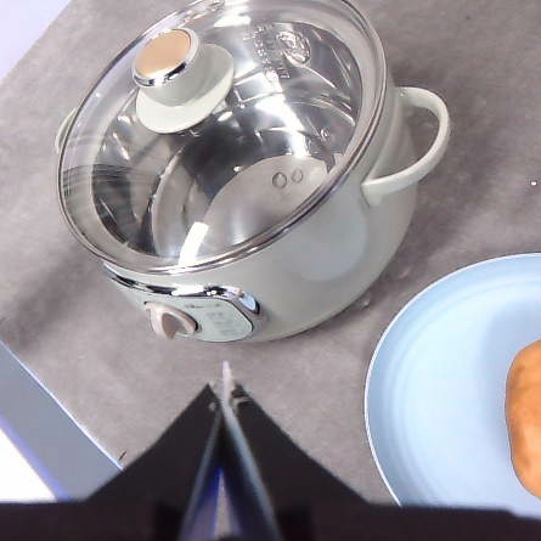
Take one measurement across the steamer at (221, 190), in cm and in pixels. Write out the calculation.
Physical span ≈ 22.4 cm
Opposite edges: (118, 285), (381, 45)
Span in pixels = sqrt((381 - 118)^2 + (285 - 45)^2) = 356 px
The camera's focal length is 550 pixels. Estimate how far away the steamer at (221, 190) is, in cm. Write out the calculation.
Distance = focal length * physical span / span in pixels = 550 * 22.4 / 356 = 34.6 cm
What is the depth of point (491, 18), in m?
0.479
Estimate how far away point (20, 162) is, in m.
0.686
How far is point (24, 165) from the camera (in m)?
0.680
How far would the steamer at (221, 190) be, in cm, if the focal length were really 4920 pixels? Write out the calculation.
Distance = focal length * physical span / span in pixels = 4920 * 22.4 / 356 = 309.6 cm
